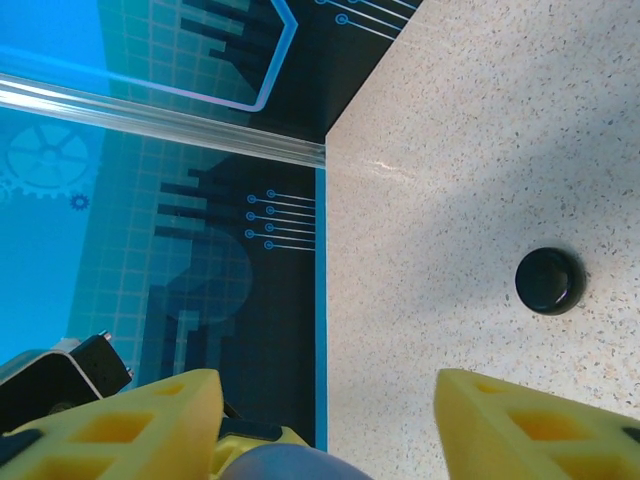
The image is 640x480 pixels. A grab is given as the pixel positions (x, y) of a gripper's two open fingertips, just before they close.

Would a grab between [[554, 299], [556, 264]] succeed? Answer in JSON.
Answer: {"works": false, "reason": "too_narrow"}

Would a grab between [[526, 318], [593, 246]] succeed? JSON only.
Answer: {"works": true}

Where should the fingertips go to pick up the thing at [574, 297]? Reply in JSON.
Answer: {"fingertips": [[550, 329], [559, 234]]}

